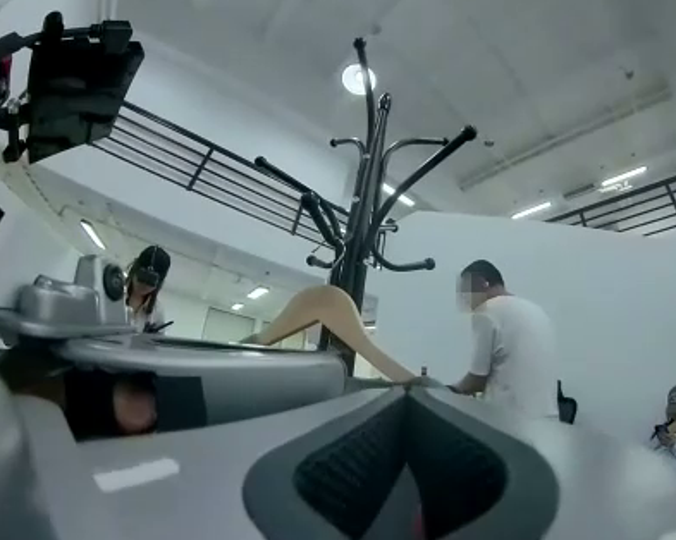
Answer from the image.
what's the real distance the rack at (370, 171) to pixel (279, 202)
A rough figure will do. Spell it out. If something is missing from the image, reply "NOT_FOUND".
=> Three hundred eighty-one centimetres.
